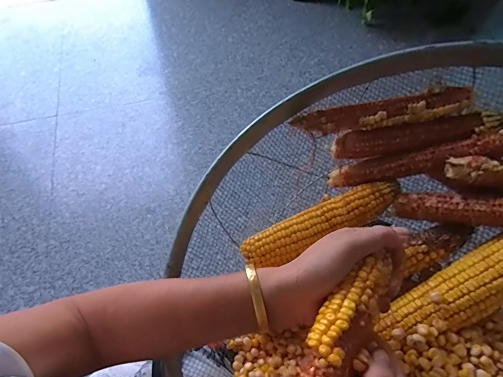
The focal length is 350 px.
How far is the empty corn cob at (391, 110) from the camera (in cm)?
37.7
